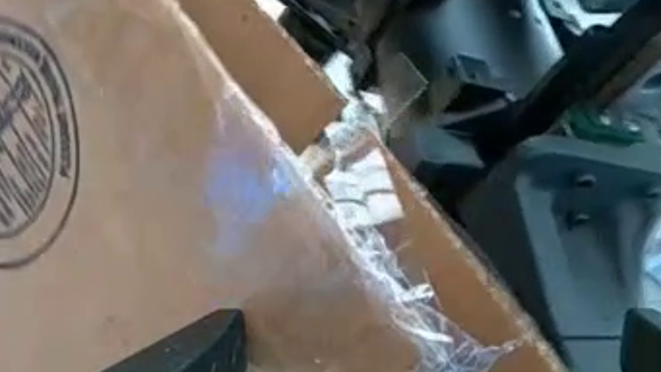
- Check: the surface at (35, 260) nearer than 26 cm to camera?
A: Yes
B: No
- A
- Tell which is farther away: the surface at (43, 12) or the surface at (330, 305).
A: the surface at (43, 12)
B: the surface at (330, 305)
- A
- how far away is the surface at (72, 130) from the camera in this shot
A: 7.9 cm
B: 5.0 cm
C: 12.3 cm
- C
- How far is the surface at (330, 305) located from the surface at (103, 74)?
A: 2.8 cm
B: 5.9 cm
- B
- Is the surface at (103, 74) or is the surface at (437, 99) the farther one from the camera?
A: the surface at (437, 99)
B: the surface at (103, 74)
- A
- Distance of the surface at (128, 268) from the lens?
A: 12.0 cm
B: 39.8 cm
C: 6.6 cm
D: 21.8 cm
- A
